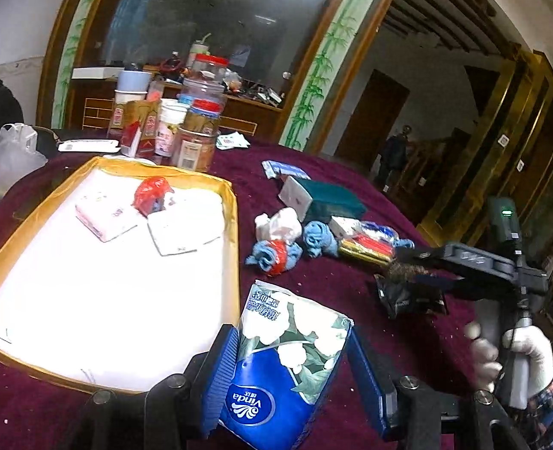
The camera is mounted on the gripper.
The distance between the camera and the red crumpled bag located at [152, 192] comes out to 31 cm.
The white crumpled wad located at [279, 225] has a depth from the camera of 31 cm.
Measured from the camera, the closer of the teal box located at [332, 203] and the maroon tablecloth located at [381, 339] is the maroon tablecloth.
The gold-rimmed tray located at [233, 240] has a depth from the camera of 27 cm.
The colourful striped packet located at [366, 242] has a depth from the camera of 38 cm.
